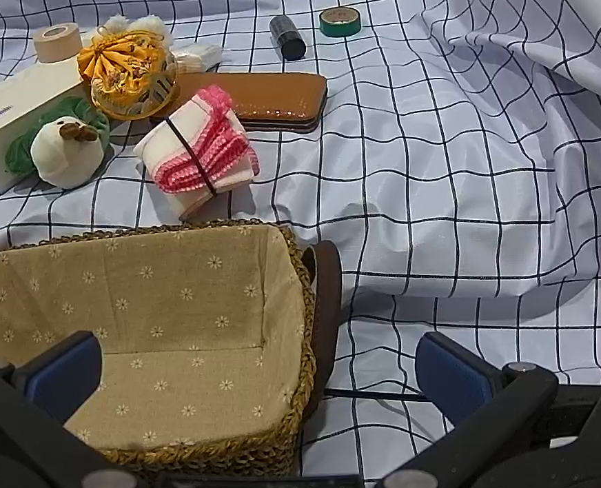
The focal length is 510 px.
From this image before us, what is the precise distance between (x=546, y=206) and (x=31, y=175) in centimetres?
41.9

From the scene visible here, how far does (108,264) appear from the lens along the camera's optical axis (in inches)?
14.46

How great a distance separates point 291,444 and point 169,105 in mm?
316

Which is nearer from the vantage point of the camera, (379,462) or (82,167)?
(379,462)

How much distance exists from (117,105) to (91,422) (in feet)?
0.842

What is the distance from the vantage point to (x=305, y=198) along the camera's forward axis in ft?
1.267

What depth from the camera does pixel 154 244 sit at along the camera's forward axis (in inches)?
14.31

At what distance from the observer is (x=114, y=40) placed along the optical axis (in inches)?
16.00

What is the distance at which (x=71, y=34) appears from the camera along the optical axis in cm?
43.8

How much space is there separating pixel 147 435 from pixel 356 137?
0.282 metres

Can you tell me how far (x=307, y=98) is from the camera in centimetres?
43.7

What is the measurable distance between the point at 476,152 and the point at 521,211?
0.063m

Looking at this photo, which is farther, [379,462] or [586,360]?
[586,360]

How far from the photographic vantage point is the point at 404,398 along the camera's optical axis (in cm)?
34.6

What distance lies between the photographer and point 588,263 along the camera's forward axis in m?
0.377

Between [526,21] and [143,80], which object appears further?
[143,80]

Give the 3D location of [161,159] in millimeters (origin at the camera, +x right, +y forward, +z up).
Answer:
(-97, 350, 59)

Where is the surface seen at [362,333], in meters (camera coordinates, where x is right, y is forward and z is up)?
(0.048, 0.389, -0.068)

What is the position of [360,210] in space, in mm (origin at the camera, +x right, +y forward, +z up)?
(45, 379, 24)

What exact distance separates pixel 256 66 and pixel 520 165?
288 millimetres

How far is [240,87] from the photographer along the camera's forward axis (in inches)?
17.88
